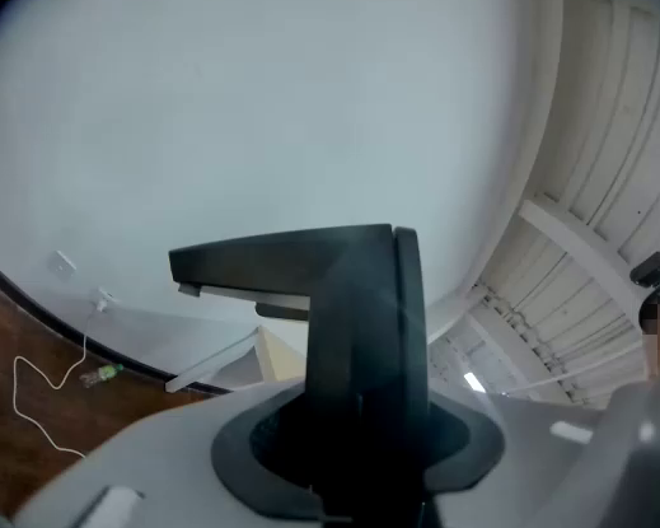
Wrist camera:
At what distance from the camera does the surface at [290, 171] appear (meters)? It's about 0.542 meters away.
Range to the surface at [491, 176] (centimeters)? The camera is 83.1 centimeters from the surface at [491, 176].
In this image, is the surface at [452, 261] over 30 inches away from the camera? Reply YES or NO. YES
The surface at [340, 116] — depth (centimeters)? That's 47.7 centimeters.
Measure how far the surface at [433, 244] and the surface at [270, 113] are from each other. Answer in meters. My estimate is 1.056 meters.
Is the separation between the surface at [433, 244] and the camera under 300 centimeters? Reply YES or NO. YES
